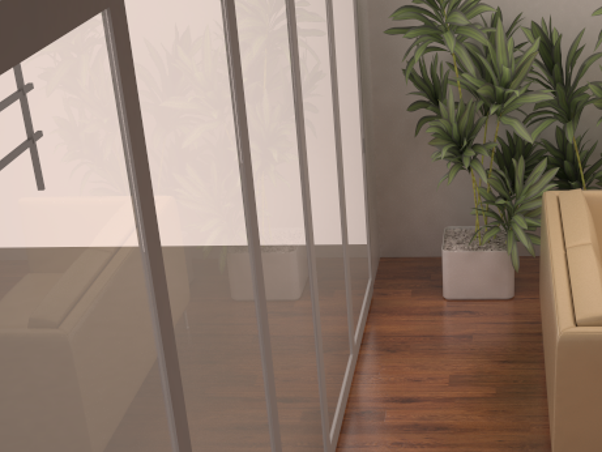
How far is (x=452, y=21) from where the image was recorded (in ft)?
20.2

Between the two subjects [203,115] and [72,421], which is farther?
[203,115]

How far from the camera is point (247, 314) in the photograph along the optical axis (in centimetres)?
354

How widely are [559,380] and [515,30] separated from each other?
9.22ft

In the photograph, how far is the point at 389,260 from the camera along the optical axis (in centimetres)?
751

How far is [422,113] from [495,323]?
57.5 inches

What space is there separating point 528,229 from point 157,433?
15.0 feet

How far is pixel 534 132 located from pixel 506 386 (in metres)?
1.53

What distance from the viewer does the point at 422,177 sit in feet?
24.1

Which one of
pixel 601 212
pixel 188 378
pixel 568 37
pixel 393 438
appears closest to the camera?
pixel 188 378

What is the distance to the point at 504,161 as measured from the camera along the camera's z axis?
6.83m

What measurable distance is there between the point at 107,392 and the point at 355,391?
367 centimetres

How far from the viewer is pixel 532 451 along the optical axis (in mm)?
5165

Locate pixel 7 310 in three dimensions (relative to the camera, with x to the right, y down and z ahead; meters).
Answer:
(-0.45, 0.13, 1.85)

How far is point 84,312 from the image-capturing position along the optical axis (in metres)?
2.17

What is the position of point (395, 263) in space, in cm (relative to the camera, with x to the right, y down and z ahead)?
(60, 24, 746)

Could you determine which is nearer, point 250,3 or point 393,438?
point 250,3

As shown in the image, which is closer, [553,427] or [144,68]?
[144,68]

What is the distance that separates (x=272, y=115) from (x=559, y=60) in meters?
2.94

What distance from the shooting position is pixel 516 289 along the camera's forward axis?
6928 mm

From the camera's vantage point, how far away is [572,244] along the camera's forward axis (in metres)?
5.31

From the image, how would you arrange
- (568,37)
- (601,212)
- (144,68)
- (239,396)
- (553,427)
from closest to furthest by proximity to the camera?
(144,68), (239,396), (553,427), (601,212), (568,37)

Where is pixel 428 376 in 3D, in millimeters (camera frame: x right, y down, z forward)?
(662, 777, 5944)
